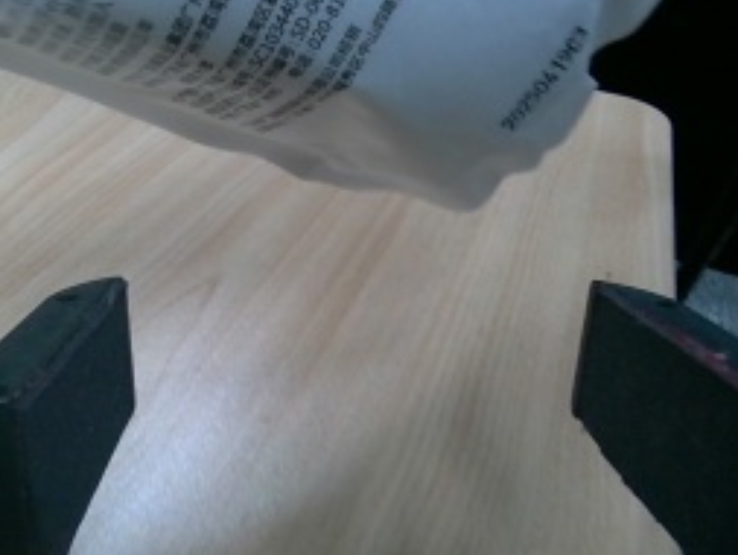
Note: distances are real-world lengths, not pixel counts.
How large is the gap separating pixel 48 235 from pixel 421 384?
0.426 ft

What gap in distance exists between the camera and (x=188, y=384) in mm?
158

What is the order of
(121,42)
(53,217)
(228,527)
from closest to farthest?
(121,42), (228,527), (53,217)

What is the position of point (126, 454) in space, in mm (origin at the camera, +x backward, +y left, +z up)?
(-140, 56, -41)

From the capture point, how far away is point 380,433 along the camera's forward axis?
0.510 ft

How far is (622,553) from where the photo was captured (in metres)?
0.141

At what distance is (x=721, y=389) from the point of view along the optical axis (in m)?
0.074

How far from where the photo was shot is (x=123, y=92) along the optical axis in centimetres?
9.6

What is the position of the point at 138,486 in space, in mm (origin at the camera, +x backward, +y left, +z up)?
(-134, 51, -46)

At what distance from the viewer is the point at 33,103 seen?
0.879ft

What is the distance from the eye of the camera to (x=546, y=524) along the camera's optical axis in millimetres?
143

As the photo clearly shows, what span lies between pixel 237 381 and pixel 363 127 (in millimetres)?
84

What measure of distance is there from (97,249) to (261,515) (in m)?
0.107

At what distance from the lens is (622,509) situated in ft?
0.488

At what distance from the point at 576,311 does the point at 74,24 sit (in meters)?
0.165

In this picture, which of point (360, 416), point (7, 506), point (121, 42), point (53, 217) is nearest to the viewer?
point (7, 506)

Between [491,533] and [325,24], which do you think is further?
[491,533]

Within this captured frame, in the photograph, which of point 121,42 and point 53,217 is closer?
point 121,42

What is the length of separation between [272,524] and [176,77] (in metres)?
0.092

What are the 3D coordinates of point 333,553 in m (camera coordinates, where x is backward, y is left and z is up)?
(-0.130, 0.008, -0.057)

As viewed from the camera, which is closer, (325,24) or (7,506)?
(7,506)

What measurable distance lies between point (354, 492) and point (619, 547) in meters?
0.057

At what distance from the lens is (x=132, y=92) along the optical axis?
96mm
